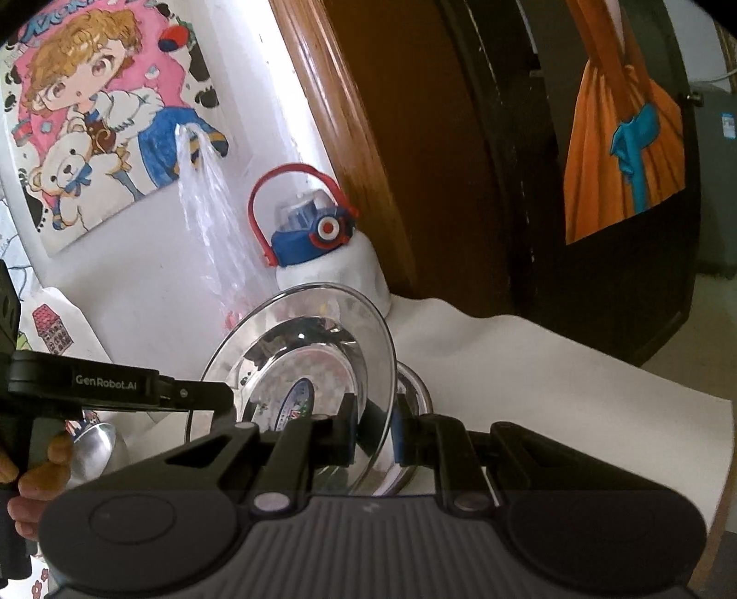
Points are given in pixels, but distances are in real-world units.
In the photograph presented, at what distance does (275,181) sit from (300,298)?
22.8cm

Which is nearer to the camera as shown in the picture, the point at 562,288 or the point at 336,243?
the point at 336,243

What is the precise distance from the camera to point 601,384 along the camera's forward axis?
20.7cm

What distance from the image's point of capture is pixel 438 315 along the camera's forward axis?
34.9 cm

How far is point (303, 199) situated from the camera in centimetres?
31.2

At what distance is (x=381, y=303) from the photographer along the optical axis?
36.6 cm

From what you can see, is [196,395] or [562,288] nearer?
[196,395]

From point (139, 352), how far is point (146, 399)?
26.6 centimetres

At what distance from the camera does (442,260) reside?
1.392 ft

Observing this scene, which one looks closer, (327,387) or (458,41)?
(327,387)

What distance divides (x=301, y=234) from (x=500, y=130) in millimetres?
346

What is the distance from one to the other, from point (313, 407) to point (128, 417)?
12.46 inches

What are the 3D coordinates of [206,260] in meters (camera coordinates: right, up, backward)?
(-0.158, 0.057, -0.293)

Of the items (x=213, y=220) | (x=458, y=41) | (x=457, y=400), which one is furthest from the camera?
(x=458, y=41)

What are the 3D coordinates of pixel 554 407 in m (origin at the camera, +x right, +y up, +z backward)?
(0.128, -0.061, -0.209)

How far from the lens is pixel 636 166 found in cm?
52.1

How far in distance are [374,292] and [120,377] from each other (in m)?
0.268

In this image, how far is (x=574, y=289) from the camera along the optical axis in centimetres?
60.3

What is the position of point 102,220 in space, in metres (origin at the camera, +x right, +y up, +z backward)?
(-0.294, 0.109, -0.273)

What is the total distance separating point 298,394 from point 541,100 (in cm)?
55.1

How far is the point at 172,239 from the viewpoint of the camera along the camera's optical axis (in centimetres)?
33.4

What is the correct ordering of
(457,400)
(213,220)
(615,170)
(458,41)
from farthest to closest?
(615,170), (458,41), (213,220), (457,400)

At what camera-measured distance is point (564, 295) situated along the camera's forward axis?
598 millimetres
